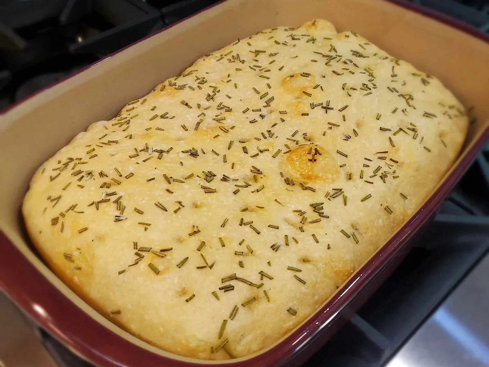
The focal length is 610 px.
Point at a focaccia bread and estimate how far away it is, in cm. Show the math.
Pixel: (245, 187)
Opposite edges: (57, 273), (447, 91)
Span in pixels = √((447 − 57)² + (273 − 91)²) = 430 px
Physical span ≈ 25.0 cm
Distance from the camera = focal length × physical span ÷ span in pixels = 610 × 25.0 ÷ 430 = 35.5 cm
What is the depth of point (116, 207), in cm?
33.3
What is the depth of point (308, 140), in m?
0.379
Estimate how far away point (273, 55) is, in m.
0.439
